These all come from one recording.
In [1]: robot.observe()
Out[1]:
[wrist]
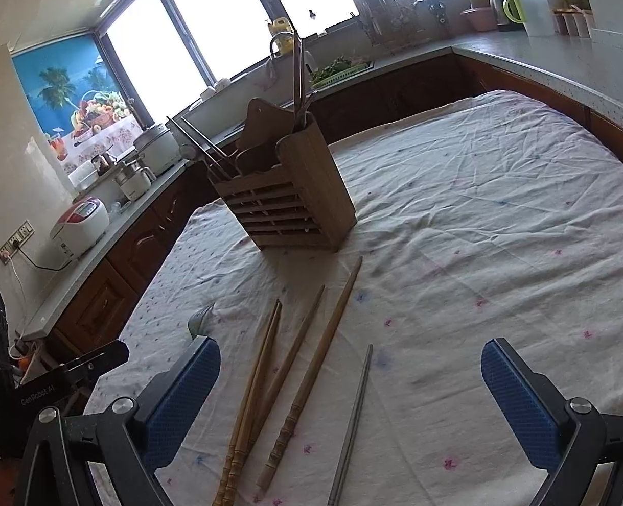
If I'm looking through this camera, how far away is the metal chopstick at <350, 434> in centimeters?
18.3
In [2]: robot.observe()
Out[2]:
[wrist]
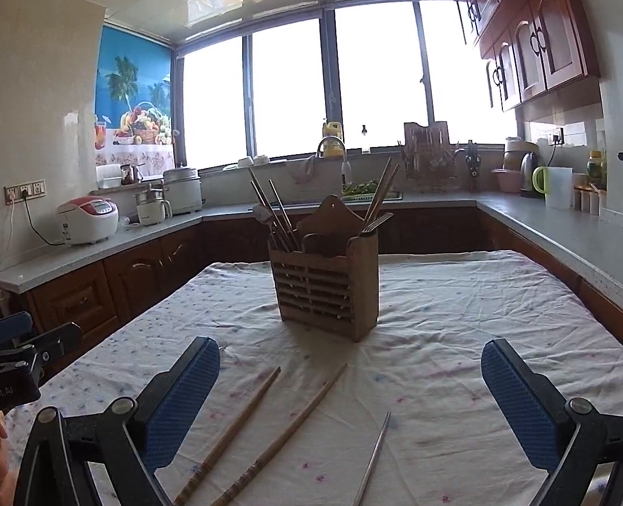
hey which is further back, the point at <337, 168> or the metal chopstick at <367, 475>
point at <337, 168>
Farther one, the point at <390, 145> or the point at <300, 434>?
point at <390, 145>
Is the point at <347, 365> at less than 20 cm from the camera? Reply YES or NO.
NO
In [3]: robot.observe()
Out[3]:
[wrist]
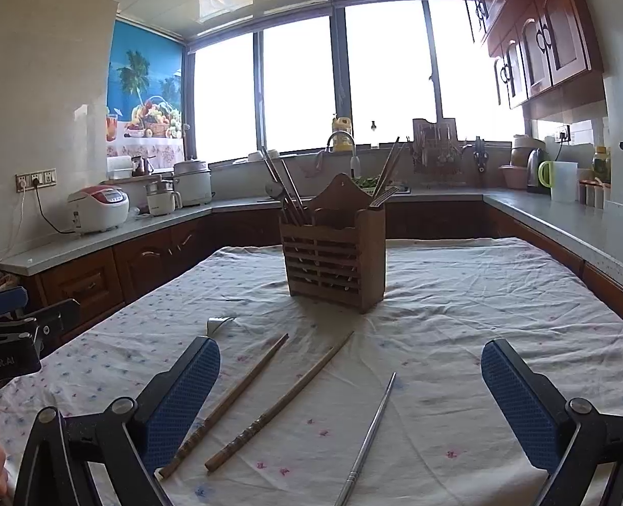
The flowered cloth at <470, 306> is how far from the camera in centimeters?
38.1
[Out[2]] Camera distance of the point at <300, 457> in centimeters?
22.5
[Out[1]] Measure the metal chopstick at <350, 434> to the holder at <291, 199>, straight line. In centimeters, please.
23.7
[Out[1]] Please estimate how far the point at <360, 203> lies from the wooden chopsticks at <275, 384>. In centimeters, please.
25.9
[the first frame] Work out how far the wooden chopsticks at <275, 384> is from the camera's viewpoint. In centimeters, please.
24.3
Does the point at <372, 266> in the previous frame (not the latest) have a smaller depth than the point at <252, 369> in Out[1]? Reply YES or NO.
NO
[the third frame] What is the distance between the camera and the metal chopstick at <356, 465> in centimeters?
17.9
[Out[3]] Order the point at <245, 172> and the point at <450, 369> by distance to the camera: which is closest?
point at <450, 369>
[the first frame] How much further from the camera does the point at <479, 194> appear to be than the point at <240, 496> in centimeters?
12.5
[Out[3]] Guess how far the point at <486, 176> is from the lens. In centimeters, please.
157.3
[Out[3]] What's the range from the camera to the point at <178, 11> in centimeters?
171.4
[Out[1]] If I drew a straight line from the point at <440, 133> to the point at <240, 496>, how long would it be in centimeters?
54.7
